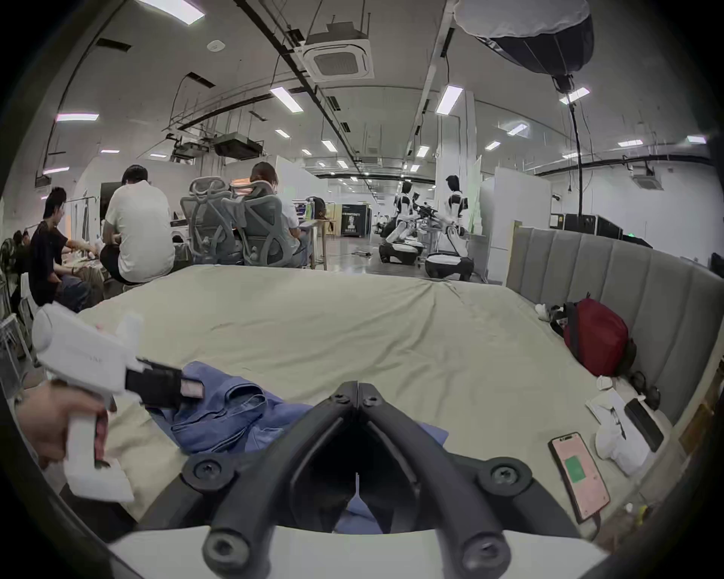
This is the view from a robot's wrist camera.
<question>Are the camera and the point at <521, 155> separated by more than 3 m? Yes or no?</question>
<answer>Yes.</answer>
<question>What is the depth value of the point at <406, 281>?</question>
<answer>~1.029 m.</answer>
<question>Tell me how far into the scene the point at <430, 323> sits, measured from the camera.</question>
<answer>~0.601 m.</answer>
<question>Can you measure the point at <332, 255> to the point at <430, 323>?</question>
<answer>~4.221 m.</answer>
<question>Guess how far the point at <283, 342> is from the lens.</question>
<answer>~0.463 m.</answer>
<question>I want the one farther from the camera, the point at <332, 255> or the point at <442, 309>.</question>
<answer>The point at <332, 255>.</answer>
